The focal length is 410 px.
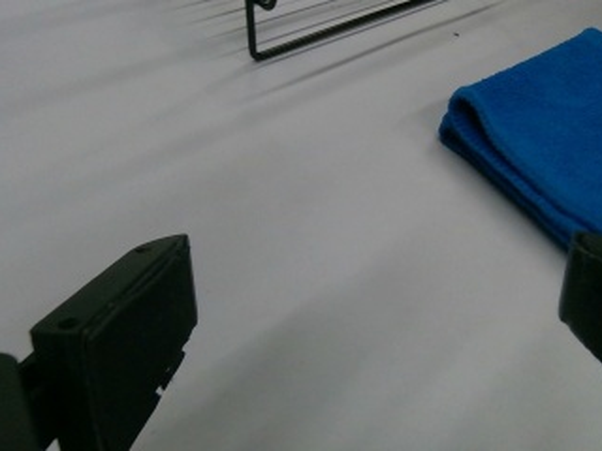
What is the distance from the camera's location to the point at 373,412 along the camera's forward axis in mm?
128

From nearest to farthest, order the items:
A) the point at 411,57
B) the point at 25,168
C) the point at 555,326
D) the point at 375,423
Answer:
the point at 375,423 → the point at 555,326 → the point at 25,168 → the point at 411,57

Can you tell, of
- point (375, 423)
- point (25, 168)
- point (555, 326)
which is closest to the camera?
point (375, 423)

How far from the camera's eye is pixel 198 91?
0.211 m

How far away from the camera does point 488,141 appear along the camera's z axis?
7.18 inches

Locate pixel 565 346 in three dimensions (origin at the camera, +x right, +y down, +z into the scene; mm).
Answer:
(97, 45, 142)

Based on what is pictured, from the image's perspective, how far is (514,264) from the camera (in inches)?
6.36

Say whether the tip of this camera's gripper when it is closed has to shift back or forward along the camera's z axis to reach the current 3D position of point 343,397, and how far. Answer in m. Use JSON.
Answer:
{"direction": "forward", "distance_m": 0.018}

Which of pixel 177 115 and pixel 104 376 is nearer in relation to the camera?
pixel 104 376

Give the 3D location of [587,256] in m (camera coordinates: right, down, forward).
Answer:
(0.057, 0.006, 0.077)

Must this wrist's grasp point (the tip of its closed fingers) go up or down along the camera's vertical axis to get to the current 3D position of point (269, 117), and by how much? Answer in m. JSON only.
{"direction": "up", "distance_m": 0.061}

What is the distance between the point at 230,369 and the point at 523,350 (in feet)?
0.339

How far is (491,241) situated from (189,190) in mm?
130

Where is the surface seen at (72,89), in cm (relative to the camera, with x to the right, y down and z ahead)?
(-11.0, -6.6, 20.6)

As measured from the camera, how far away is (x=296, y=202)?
0.571ft

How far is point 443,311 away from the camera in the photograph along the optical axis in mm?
149

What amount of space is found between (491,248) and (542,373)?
0.168ft

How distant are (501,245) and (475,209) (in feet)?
0.065

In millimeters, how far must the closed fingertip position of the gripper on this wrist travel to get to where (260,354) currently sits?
54

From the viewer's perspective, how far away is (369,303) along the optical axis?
0.149 meters

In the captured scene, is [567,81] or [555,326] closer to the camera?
[555,326]

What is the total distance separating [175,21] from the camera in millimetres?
244

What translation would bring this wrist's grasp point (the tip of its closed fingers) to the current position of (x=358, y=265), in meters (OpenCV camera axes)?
(0.003, 0.008, 0.046)

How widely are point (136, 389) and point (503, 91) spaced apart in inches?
8.07

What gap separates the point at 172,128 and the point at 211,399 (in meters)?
0.123

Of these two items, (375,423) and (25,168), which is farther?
(25,168)

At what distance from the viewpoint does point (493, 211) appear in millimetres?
177
